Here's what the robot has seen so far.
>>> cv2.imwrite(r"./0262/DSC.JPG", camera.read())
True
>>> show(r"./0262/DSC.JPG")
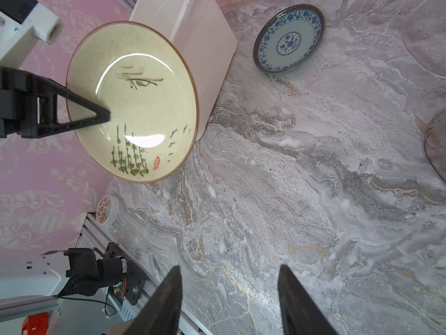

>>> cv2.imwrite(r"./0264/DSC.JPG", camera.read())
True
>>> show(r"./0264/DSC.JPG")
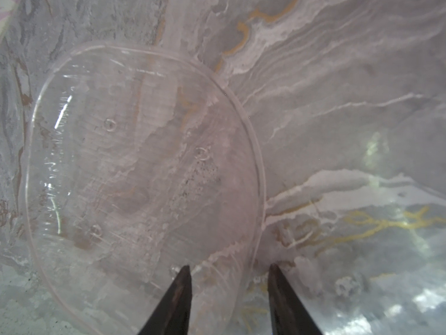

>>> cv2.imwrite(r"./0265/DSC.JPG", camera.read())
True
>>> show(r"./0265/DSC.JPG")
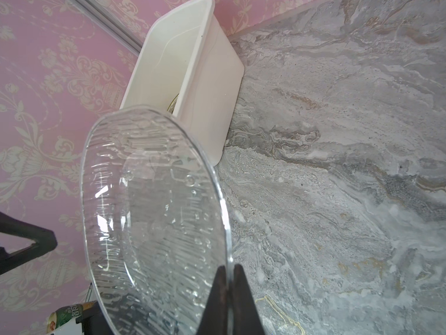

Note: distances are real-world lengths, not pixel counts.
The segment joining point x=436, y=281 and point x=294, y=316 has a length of 19.5 cm.
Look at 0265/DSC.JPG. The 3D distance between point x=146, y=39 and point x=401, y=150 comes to 59.4 cm.
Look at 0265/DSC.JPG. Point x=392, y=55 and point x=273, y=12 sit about 32.9 cm from each other.
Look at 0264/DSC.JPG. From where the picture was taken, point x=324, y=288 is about 9.0 cm away.
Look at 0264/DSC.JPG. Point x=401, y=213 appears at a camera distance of 7.8 cm.
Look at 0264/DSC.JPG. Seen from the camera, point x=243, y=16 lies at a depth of 9.2 cm.
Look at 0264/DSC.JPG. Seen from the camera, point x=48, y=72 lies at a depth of 14.2 cm.
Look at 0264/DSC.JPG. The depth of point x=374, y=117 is 7.8 cm.
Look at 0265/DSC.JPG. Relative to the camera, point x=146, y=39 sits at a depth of 51.8 cm.
